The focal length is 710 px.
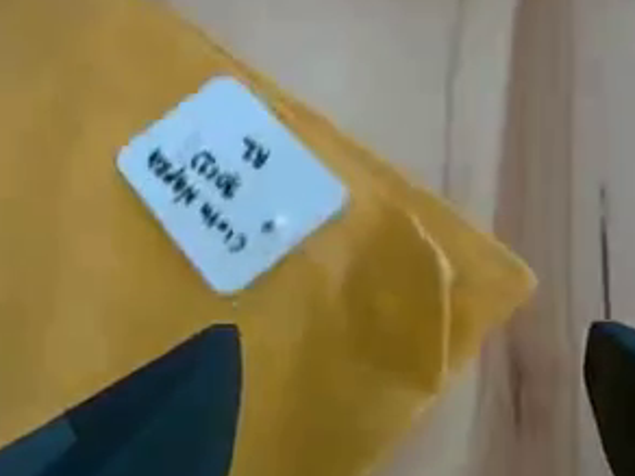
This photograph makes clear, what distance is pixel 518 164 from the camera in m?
0.171

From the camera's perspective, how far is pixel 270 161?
0.582ft

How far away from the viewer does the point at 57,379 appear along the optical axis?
159mm

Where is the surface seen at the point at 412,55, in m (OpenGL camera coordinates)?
(0.026, 0.049, -0.190)

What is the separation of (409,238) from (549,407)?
4.9 centimetres

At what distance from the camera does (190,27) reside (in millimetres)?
202

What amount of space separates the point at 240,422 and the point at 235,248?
0.133 feet

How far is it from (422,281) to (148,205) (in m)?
0.069

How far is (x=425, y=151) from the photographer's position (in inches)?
6.91

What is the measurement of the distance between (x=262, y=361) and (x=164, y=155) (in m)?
0.061

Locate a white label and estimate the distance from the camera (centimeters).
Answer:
(229, 179), 17.6 centimeters

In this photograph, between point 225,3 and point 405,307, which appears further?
point 225,3

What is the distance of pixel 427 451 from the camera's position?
14.2 cm

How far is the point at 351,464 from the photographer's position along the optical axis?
0.471 ft

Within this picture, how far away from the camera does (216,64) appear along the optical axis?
194mm

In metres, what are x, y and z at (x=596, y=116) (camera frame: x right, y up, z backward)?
(0.071, 0.031, -0.175)

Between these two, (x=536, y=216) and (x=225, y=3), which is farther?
(x=225, y=3)
